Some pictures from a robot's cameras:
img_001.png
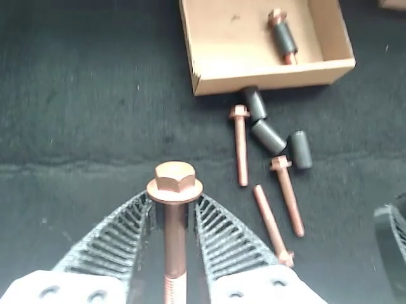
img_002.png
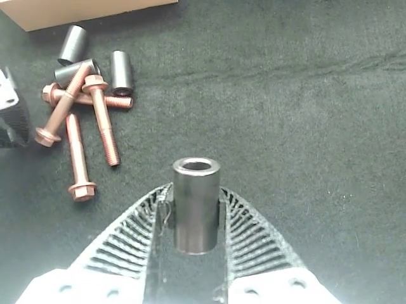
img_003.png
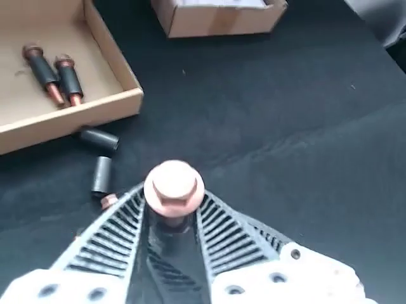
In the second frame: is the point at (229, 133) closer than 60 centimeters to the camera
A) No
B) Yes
B
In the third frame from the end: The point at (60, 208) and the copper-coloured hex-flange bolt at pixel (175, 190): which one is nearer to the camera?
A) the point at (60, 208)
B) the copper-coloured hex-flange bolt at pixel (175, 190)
B
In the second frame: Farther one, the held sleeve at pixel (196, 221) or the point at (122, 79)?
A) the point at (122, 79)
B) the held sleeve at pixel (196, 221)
A
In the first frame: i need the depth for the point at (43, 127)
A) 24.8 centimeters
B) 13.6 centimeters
A
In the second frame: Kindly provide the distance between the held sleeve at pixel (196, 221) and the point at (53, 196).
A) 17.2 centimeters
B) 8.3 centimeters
A
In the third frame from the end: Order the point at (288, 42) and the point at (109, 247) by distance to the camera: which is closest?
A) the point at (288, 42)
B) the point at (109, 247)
B
